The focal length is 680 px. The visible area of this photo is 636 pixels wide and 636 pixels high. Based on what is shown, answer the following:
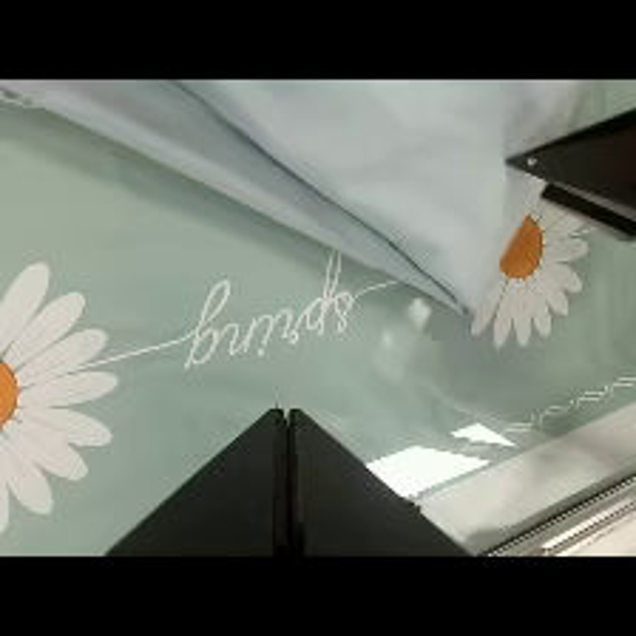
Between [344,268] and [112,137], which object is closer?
[112,137]

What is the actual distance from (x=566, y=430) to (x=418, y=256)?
180 mm

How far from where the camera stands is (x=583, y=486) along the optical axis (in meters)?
0.474

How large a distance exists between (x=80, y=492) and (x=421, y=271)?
0.212 metres

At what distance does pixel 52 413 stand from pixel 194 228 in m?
0.104

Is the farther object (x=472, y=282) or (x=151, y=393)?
(x=472, y=282)

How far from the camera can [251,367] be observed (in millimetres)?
341

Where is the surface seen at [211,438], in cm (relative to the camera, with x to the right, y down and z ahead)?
(-4.2, 5.4, 33.5)

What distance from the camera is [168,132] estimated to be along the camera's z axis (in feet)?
1.004

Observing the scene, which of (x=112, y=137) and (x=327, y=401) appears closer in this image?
(x=112, y=137)

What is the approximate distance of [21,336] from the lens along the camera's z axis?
0.287 meters

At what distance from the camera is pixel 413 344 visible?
1.272 feet

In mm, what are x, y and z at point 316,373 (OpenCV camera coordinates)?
(11, 23, 359)

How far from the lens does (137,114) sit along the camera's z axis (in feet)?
0.979

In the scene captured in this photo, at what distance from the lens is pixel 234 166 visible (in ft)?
1.059

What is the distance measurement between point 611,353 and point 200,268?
306 mm

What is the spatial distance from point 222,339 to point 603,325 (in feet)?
0.911

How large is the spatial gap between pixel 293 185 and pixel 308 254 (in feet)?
0.114

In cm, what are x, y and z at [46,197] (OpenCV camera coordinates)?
(-10.4, -5.5, 28.5)

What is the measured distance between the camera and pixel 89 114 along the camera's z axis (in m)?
0.289

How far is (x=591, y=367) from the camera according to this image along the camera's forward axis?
0.463 metres
